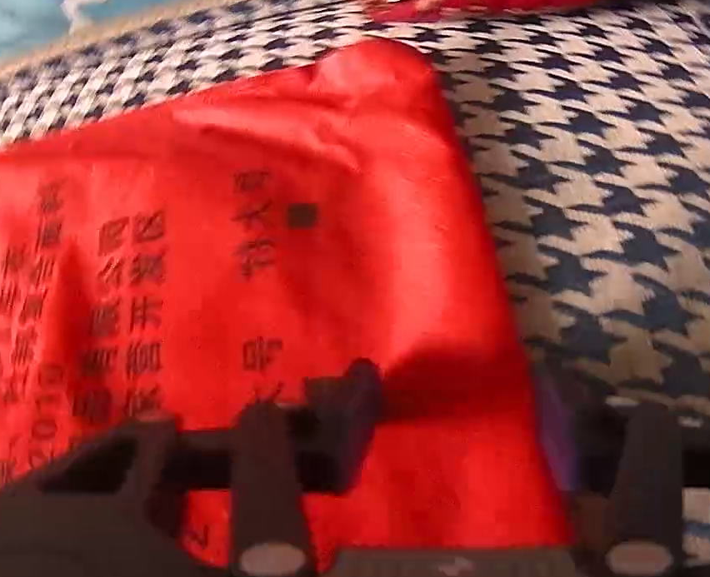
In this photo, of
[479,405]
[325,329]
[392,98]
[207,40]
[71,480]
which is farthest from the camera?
[207,40]

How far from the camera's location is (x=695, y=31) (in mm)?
242

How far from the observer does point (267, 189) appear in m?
0.210

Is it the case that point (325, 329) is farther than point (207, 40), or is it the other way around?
point (207, 40)

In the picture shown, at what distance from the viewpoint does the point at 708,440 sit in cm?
7.6

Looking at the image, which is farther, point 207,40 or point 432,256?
point 207,40

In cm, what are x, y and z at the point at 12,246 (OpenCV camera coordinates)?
(-13.9, -1.4, 22.4)

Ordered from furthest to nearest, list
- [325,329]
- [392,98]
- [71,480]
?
[392,98], [325,329], [71,480]

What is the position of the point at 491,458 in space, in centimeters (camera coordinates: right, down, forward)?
(3.1, 4.1, 14.2)

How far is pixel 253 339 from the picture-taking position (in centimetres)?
17.9

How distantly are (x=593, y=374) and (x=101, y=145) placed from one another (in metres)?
0.209

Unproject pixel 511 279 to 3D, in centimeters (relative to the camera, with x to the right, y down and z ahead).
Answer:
(4.6, -0.2, 18.0)

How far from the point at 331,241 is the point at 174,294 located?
53mm

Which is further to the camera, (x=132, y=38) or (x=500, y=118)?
(x=132, y=38)

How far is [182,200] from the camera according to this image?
0.213m

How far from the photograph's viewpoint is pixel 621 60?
23.6cm

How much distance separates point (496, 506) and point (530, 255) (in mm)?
81

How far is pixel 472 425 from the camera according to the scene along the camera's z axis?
0.147 m

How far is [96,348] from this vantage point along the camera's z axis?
0.623 feet

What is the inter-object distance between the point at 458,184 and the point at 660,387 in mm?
87

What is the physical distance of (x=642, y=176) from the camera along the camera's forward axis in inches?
7.52

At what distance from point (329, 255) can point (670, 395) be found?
10.8cm

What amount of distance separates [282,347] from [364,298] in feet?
0.091
